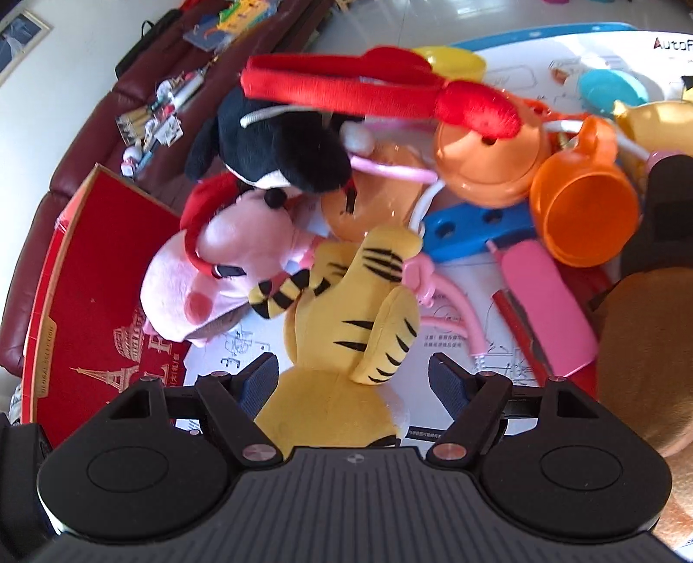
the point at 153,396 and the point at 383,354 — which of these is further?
the point at 383,354

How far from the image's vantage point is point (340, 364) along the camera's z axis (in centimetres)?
17.5

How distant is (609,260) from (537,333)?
6.9 cm

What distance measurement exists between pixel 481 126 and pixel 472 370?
0.158m

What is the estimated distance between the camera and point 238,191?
299 mm

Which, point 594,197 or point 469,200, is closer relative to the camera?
point 594,197

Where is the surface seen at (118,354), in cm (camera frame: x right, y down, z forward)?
(-29.5, 9.2, 31.7)

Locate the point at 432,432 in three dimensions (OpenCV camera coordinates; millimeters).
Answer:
(56, 109, 209)

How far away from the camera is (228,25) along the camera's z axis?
1.435 metres

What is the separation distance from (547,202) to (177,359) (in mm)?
455

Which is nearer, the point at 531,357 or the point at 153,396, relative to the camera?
the point at 153,396

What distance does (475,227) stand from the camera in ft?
0.739

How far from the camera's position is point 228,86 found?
119.6cm

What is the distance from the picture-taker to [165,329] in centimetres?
27.5

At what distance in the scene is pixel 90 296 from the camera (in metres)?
0.289

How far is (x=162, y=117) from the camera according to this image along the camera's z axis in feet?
4.082

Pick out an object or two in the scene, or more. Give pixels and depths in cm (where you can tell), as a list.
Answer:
- brown plush (645, 355)
- red headband (346, 91): 14.7 cm
- red box (99, 299): 30.2 cm

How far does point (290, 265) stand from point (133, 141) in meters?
1.633
